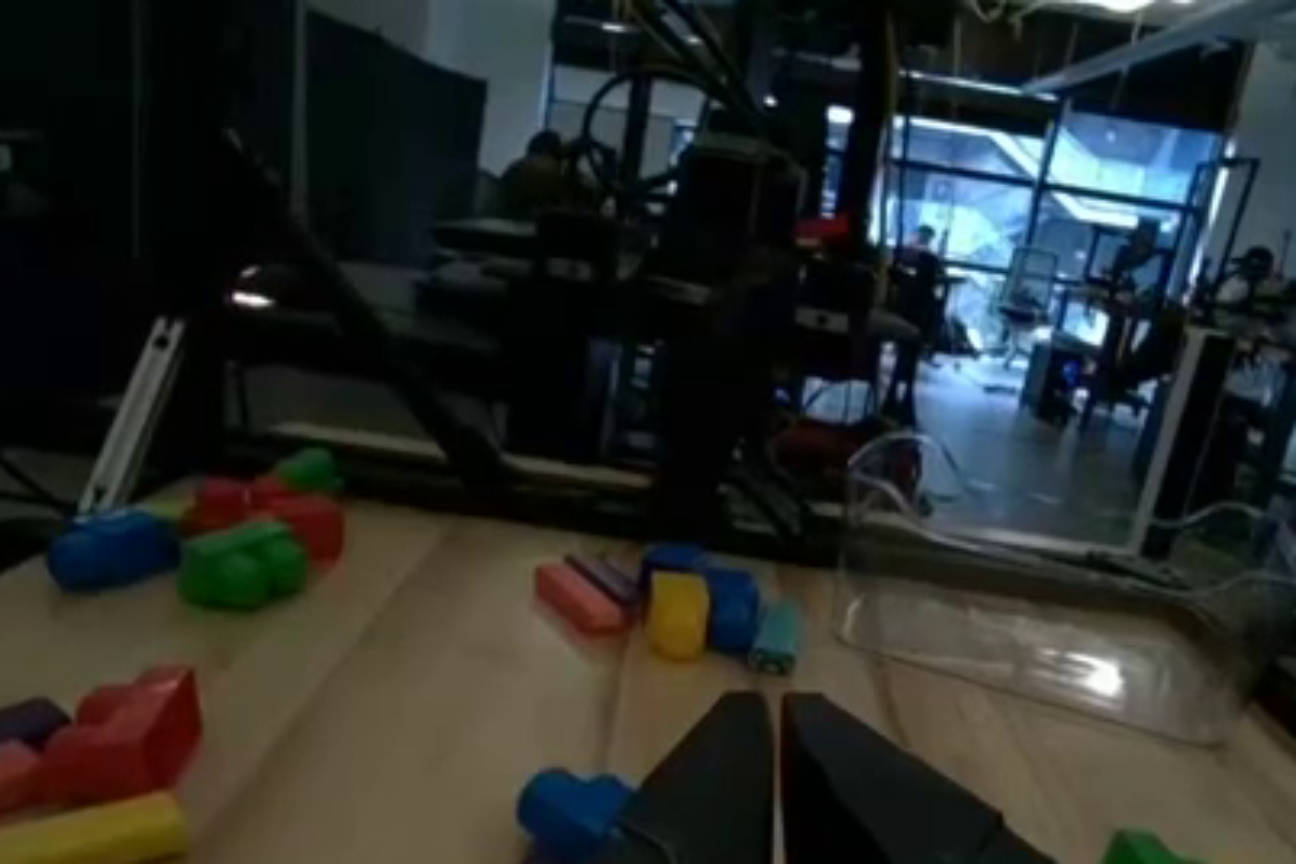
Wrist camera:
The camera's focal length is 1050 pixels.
[INFO] distance from camera to the green block near (249,559): 55.5 cm.
[INFO] the green block near (249,559) width estimate: 6.2 cm.
[INFO] gripper opening for the red block near (120,759): 6.1 cm.
